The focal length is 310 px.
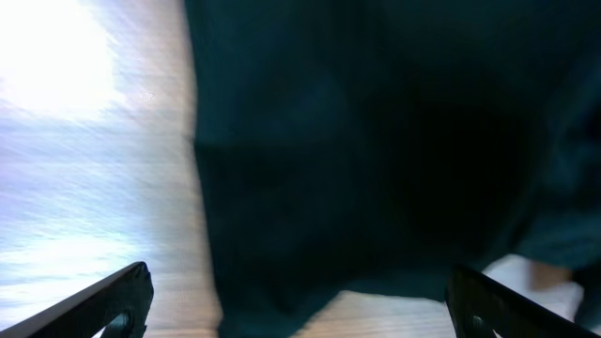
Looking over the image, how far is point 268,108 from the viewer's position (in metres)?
0.146

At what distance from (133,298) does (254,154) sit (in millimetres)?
83

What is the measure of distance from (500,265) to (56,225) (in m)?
0.271

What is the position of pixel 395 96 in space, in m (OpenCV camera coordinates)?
(0.048, -0.038, 0.156)

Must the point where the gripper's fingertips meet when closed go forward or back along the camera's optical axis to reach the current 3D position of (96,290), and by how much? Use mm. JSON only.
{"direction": "back", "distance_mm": 23}

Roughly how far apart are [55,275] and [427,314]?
228mm

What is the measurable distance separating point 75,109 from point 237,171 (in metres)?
0.074

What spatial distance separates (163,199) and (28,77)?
73 mm

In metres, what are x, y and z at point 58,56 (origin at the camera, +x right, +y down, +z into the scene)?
(-0.098, -0.046, 0.122)

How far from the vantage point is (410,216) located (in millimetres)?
182

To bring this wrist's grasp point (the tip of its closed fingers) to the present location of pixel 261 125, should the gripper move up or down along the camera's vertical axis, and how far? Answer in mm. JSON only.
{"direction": "up", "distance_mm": 55}

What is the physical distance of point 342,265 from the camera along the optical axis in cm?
18.5

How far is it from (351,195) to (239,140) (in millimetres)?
68

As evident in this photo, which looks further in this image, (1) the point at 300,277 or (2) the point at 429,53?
(1) the point at 300,277

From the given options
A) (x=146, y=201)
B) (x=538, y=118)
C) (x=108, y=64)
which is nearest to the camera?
(x=108, y=64)

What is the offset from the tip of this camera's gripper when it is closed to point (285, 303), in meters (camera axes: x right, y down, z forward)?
(-0.009, 0.048, 0.090)

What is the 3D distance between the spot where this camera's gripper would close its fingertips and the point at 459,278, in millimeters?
48

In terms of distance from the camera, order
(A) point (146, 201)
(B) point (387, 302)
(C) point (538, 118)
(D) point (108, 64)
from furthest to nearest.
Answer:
1. (B) point (387, 302)
2. (C) point (538, 118)
3. (A) point (146, 201)
4. (D) point (108, 64)

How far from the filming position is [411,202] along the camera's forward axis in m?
0.179

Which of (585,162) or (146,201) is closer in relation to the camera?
(146,201)

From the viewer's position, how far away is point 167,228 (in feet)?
0.510

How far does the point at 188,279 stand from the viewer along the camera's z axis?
16.7 cm

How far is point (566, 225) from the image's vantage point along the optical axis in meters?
0.205

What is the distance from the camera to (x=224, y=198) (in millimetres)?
156

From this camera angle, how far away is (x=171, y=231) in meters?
0.156

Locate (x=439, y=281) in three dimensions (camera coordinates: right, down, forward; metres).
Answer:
(0.093, 0.075, 0.204)
